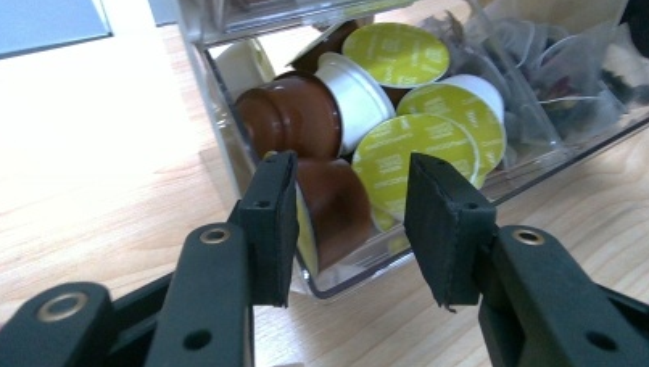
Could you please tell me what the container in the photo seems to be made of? It seems to be made of clear plastic.
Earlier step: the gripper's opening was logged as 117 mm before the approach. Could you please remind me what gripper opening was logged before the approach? 117 mm
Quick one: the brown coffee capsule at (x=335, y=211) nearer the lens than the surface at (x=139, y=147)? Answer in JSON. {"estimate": true}
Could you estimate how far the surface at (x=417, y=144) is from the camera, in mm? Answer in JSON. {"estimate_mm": 155}
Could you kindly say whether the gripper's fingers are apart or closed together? The gripper's fingers are apart, with a gap between them.
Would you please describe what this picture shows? Two dark gripper fingers are positioned over a clear container holding brown and white capsules with yellow-green lids, next to a section of translucent packets, on a light wood-grain surface.
